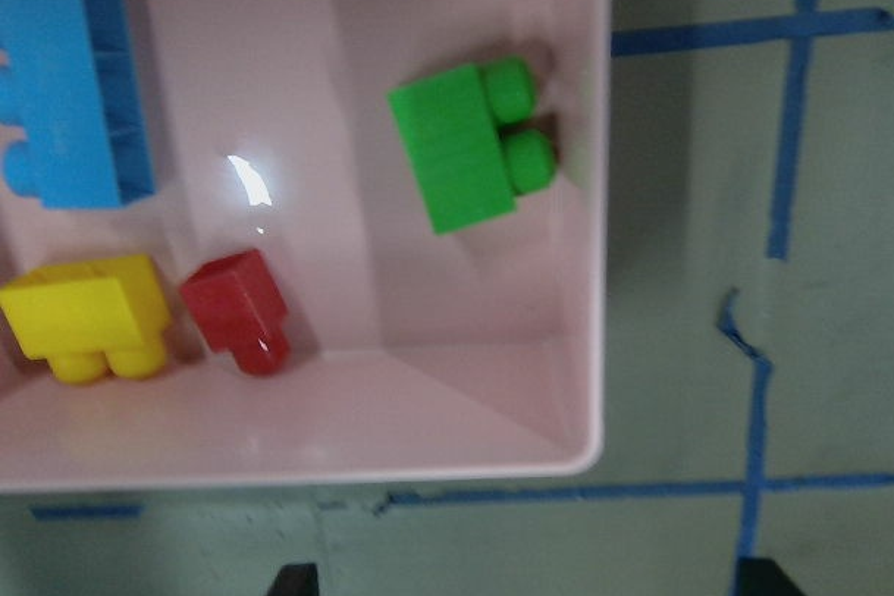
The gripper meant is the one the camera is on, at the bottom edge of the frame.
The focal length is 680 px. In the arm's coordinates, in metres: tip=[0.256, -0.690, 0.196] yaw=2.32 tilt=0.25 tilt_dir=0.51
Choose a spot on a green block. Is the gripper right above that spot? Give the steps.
Green block: pixel (471, 175)
Where the gripper would land: (521, 318)
Error right in the image ≈ -0.021 m
Error up in the image ≈ 0.076 m
Image right, in the arm's axes = (cos(yaw), sin(yaw)) = (cos(2.32), sin(2.32)) = (-0.681, 0.732)
Image up, in the arm's axes = (-sin(yaw), cos(yaw)) = (-0.732, -0.681)
Move = error right · image right + error up · image up = -0.021 · (-0.681, 0.732) + 0.076 · (-0.732, -0.681) = (-0.041, -0.067) m
New position = tip + move = (0.256, -0.690) + (-0.041, -0.067) = (0.215, -0.757) m
Distance to move = √((-0.041)² + (-0.067)²) = 0.079 m
Lined up (within 0.02 m)? 0.079 ≥ 0.02, so no
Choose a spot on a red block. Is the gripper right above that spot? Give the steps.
Red block: pixel (232, 300)
Where the gripper would land: (521, 318)
Error right in the image ≈ -0.135 m
Error up in the image ≈ 0.018 m
Image right, in the arm's axes = (cos(yaw), sin(yaw)) = (cos(2.32), sin(2.32)) = (-0.681, 0.732)
Image up, in the arm's axes = (-sin(yaw), cos(yaw)) = (-0.732, -0.681)
Move = error right · image right + error up · image up = -0.135 · (-0.681, 0.732) + 0.018 · (-0.732, -0.681) = (0.079, -0.111) m
New position = tip + move = (0.256, -0.690) + (0.079, -0.111) = (0.335, -0.801) m
Distance to move = √(0.079² + (-0.111)²) = 0.136 m
Lined up (within 0.02 m)? 0.136 ≥ 0.02, so no
